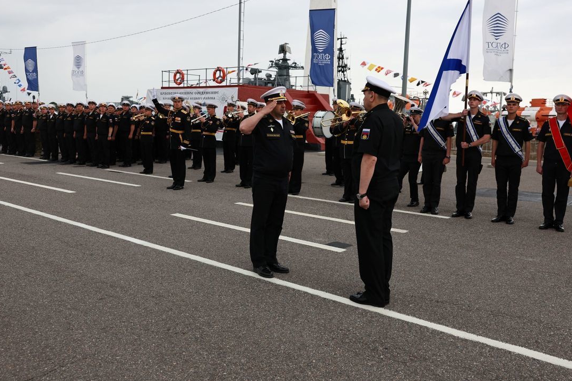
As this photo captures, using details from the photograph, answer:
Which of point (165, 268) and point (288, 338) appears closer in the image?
point (288, 338)

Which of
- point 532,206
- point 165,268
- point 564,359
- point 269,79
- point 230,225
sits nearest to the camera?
point 564,359

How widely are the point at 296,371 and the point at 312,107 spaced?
72.1 ft

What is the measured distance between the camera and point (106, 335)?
377cm

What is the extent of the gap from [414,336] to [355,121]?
6776 mm

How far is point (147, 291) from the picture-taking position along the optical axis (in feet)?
15.5

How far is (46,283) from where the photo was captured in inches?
193

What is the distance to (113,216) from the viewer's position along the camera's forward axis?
8.13 metres

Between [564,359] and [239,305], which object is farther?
[239,305]

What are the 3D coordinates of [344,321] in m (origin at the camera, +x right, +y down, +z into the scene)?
(0.47, 1.05, 4.04)

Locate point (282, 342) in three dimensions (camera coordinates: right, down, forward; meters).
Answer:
(-0.03, 1.10, 3.65)

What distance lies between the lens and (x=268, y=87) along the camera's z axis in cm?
2533

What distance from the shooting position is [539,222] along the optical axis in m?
8.20

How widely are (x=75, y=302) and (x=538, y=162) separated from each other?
24.1ft

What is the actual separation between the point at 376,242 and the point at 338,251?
1915mm

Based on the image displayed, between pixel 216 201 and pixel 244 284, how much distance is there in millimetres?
5027

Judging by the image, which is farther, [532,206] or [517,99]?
[532,206]

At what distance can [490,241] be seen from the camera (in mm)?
6829

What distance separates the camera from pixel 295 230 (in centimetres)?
741

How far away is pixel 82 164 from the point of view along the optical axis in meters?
16.7

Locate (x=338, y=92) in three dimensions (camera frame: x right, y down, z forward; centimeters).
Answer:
(401, -743, 3785)

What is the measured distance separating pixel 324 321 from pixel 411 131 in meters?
6.51

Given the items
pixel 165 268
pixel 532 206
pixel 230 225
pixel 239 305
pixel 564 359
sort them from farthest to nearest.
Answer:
pixel 532 206 → pixel 230 225 → pixel 165 268 → pixel 239 305 → pixel 564 359
